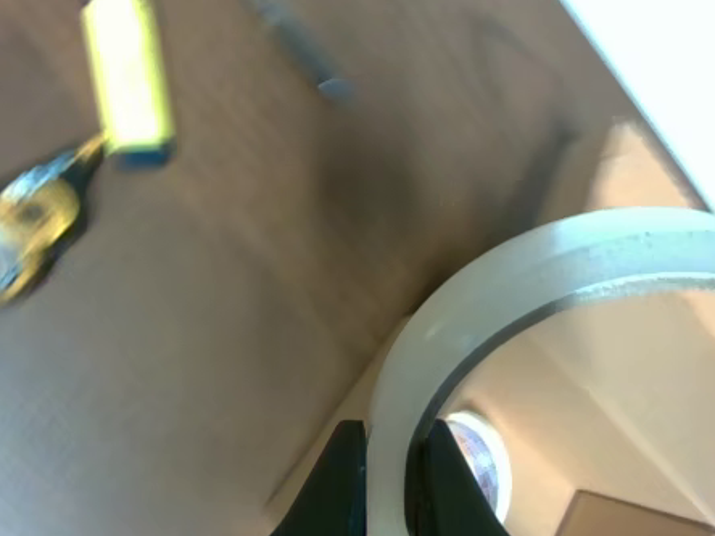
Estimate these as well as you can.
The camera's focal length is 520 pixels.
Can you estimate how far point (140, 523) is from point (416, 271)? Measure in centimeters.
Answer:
approx. 19.9 cm
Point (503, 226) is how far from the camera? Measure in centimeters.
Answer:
approx. 36.5 cm
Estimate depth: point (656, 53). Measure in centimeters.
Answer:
approx. 42.4 cm
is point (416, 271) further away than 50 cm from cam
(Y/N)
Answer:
N
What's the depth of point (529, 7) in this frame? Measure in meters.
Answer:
approx. 0.403 m
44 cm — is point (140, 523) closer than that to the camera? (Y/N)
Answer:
Y
